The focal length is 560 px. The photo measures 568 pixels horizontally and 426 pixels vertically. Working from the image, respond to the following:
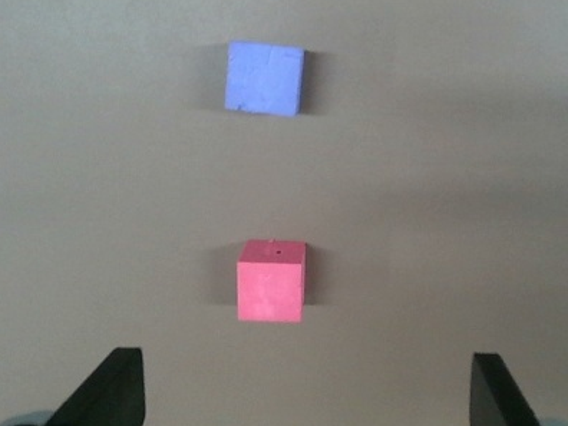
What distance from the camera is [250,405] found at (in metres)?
0.635

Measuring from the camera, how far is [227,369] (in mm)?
624

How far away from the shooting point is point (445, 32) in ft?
1.650

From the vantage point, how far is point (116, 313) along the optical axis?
61.6 centimetres

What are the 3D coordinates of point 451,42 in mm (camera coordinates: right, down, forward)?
(158, -162, 505)

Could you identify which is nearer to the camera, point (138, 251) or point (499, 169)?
point (499, 169)

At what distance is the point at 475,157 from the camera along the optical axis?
534 mm

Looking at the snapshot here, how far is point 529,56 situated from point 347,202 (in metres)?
0.227

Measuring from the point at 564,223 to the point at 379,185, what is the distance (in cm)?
19.6

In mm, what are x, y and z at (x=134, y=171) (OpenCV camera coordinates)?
(-147, -42, 569)

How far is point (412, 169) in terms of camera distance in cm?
54.4

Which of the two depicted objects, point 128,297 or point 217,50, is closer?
point 217,50

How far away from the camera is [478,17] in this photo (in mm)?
496

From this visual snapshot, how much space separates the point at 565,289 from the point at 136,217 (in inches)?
17.80

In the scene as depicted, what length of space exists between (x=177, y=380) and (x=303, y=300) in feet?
0.552

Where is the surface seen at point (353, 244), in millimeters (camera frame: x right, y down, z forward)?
(72, 32, 571)

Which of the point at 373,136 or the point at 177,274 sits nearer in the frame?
the point at 373,136

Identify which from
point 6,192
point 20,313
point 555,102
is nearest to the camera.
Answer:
point 555,102

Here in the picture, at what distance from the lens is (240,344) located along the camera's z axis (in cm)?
61.4

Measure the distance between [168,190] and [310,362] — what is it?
238 millimetres

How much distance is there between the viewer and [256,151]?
552mm

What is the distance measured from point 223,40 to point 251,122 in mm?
82

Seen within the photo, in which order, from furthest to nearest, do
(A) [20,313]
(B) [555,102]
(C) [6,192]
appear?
1. (A) [20,313]
2. (C) [6,192]
3. (B) [555,102]
